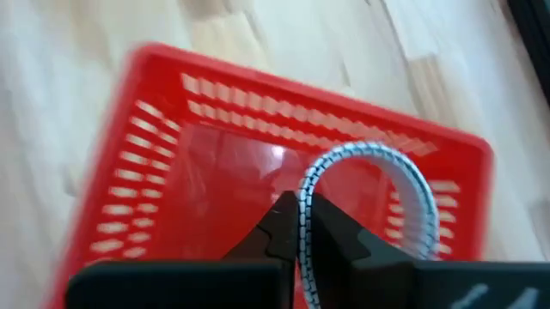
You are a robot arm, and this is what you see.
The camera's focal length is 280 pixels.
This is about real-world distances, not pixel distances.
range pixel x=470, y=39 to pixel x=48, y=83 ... 26.8 cm
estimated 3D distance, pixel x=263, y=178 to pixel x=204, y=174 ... 3.2 cm
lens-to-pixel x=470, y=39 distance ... 19.6 cm
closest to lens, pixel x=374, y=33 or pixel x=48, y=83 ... pixel x=48, y=83
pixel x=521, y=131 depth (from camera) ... 19.3 cm
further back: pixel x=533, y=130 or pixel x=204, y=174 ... pixel x=533, y=130
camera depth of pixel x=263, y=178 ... 15.9 cm
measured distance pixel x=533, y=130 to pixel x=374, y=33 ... 13.2 cm
